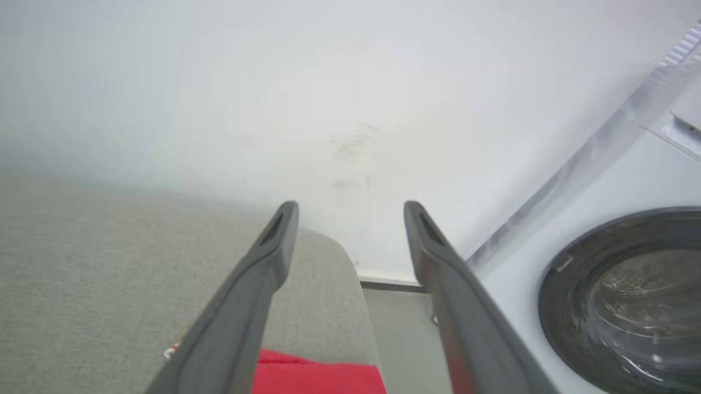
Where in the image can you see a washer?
(630, 295)

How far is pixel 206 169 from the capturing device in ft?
1.625

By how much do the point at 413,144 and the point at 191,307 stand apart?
44.4 centimetres

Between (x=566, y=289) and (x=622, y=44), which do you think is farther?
(x=566, y=289)

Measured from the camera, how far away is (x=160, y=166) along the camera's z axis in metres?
0.478

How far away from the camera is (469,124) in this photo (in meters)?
0.517

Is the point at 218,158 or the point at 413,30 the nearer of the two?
the point at 413,30

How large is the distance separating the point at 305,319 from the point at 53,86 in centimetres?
50.7

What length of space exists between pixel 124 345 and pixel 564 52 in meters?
0.730

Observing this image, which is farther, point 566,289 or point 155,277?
point 566,289

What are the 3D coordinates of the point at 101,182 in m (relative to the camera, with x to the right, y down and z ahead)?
(-0.454, -0.018, 0.476)

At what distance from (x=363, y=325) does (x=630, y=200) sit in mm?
556

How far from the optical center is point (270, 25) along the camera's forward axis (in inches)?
14.99

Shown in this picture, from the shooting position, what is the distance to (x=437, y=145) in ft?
1.756

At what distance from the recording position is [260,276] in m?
0.073

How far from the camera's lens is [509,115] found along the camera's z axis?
0.516m

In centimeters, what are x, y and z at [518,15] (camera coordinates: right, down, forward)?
(26.9, -28.1, 40.9)

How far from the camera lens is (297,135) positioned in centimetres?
48.3
